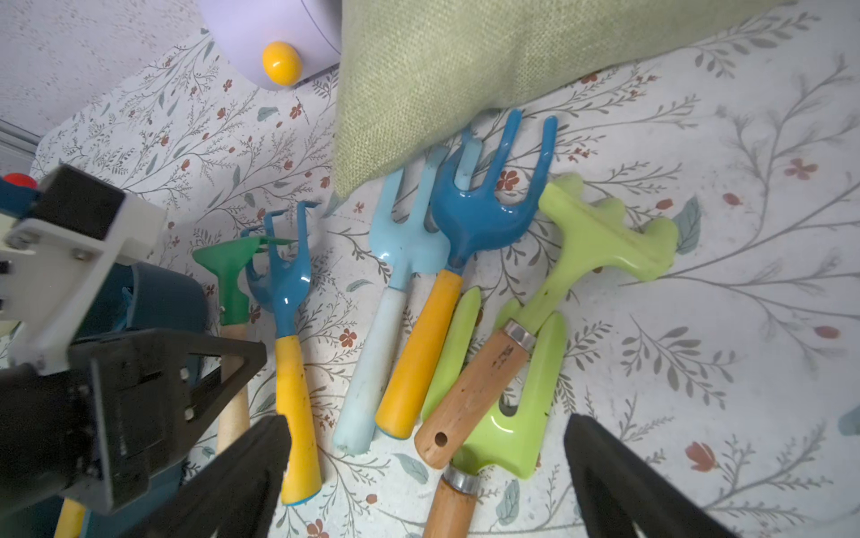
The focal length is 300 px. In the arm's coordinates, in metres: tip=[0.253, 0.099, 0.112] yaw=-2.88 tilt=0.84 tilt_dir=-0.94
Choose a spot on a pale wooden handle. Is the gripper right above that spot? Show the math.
Pale wooden handle: at (500, 359)
Going straight down, the gripper lands at: (480, 405)
Gap right in the image ≈ 0.012 m
Gap up in the image ≈ 0.023 m
Image right, in the arm's axes = (cos(yaw), sin(yaw)) = (cos(-2.88), sin(-2.88)) = (-0.966, -0.259)
Image up, in the arm's axes = (-sin(yaw), cos(yaw)) = (0.259, -0.966)
Move = gap right × image right + gap up × image up = 0.012 × (-0.966, -0.259) + 0.023 × (0.259, -0.966) = (-0.006, -0.025) m
New position = tip + move = (0.253, 0.099) + (-0.006, -0.025) = (0.247, 0.074) m
Length of the move = √((-0.006)² + (-0.025)²) = 0.026 m
Lined up (within 0.02 m)? 0.026 ≥ 0.02, so no
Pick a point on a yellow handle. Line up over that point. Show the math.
Yellow handle: at (401, 404)
Going straight down, the gripper lands at: (480, 405)
Gap right in the image ≈ -0.051 m
Gap up in the image ≈ -0.003 m
Image right, in the arm's axes = (cos(yaw), sin(yaw)) = (cos(-2.88), sin(-2.88)) = (-0.966, -0.259)
Image up, in the arm's axes = (-sin(yaw), cos(yaw)) = (0.259, -0.966)
Move = gap right × image right + gap up × image up = -0.051 × (-0.966, -0.259) + (-0.003) × (0.259, -0.966) = (0.048, 0.016) m
New position = tip + move = (0.253, 0.099) + (0.048, 0.016) = (0.301, 0.115) m
Length of the move = √(0.048² + 0.016²) = 0.051 m
Lined up already (within 0.02 m)? 0.051 ≥ 0.02, so no
